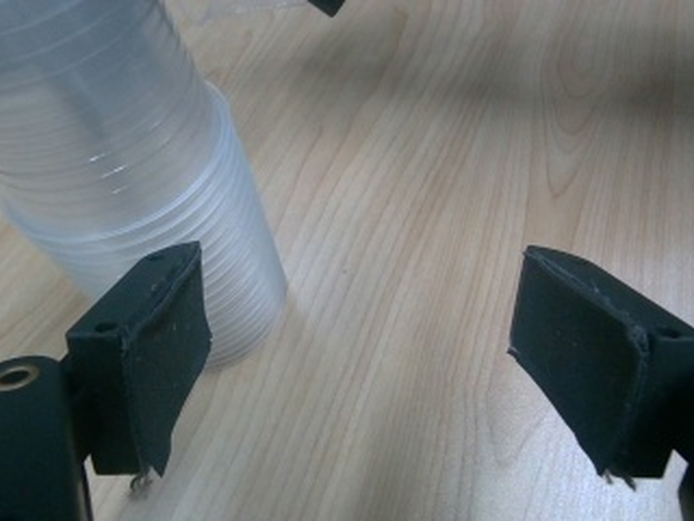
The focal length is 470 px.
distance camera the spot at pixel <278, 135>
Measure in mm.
272 millimeters
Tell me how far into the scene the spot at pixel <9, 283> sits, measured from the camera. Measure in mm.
226 millimeters
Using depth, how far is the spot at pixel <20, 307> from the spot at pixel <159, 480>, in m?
0.118 meters
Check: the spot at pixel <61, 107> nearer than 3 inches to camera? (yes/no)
no
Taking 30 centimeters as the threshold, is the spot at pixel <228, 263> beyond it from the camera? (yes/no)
no
